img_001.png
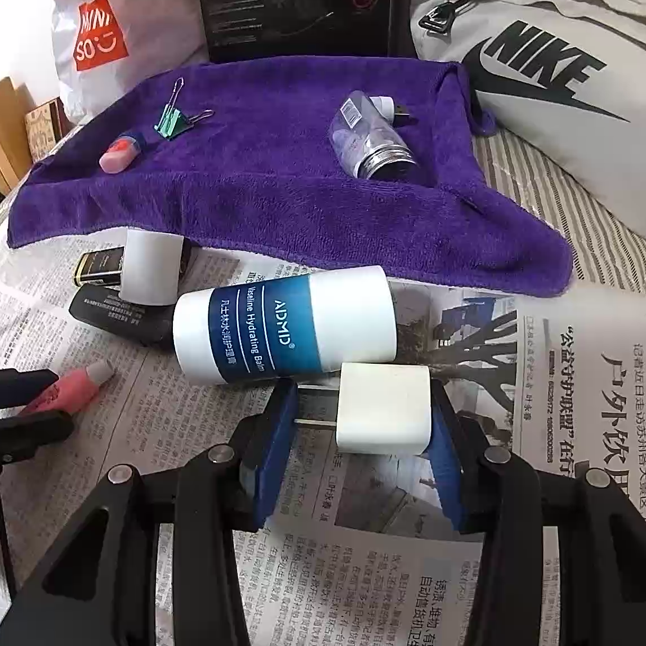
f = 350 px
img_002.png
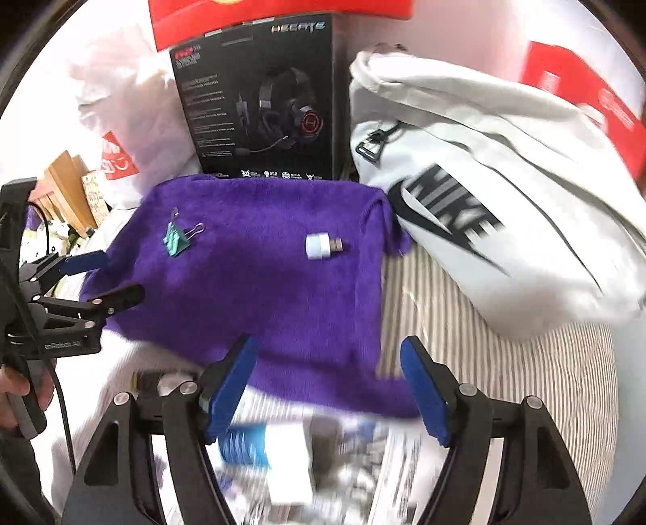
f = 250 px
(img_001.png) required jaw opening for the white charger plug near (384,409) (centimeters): 2.8
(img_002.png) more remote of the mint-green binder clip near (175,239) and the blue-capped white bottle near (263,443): mint-green binder clip
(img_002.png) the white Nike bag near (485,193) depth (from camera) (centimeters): 16.0
